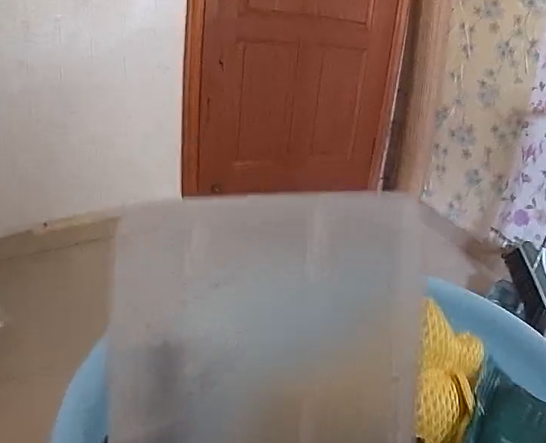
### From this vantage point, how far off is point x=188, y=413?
Approximately 3.3 in

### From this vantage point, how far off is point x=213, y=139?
Approximately 62.7 in

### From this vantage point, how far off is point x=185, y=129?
Approximately 60.2 in

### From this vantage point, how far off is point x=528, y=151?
Approximately 56.1 in

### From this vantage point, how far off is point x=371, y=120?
Approximately 73.8 in

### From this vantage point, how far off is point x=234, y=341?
Approximately 3.3 in

